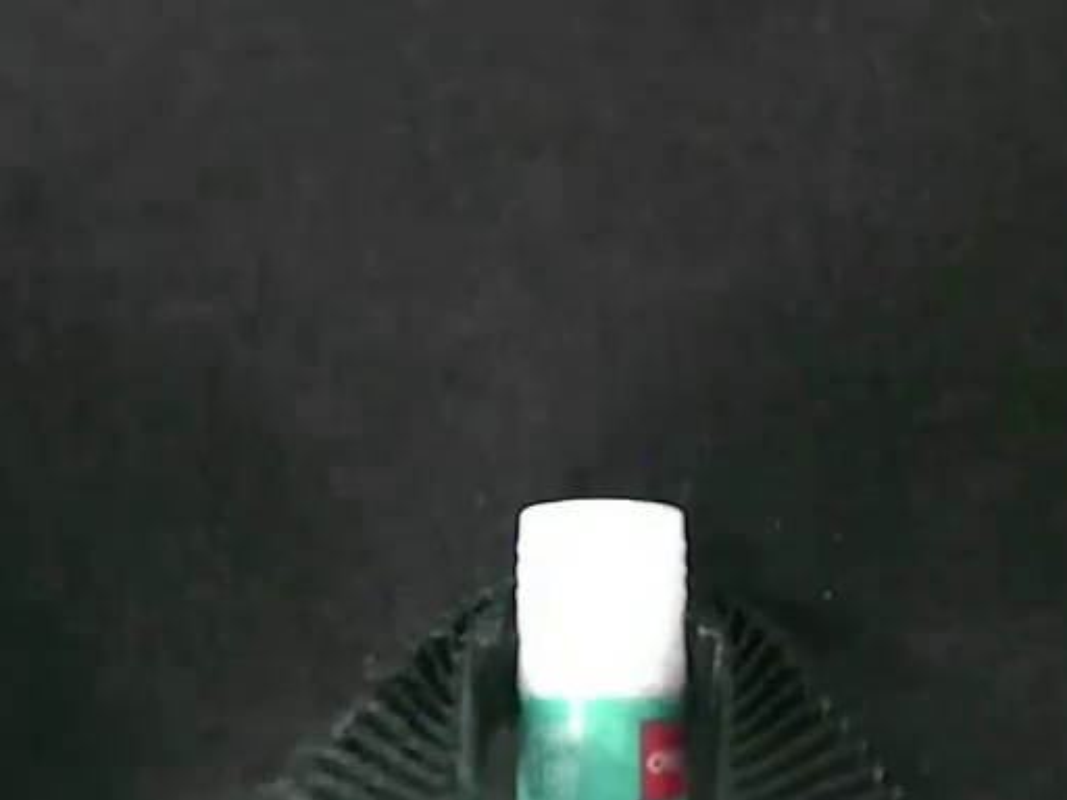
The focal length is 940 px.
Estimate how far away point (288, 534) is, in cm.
13.2
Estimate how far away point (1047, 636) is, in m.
0.13
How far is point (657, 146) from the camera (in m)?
0.11
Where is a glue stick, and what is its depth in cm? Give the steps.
Position in the image: (601, 578)
Edge pixels: (519, 750), (682, 750)
Size in pixels = 682 - 519 = 163 px
Real size ≈ 2.0 cm
Depth = focal length × real size / size in pixels = 940 × 2.0 / 163 = 11.5 cm
